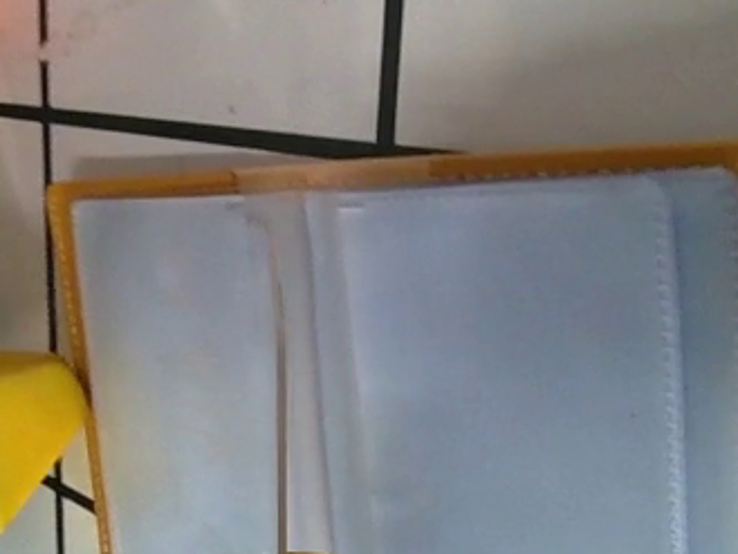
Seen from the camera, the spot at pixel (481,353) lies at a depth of 13.9 cm.
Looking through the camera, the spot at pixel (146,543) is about 20.0 cm away.
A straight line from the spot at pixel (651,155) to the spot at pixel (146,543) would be 14.0 cm long.
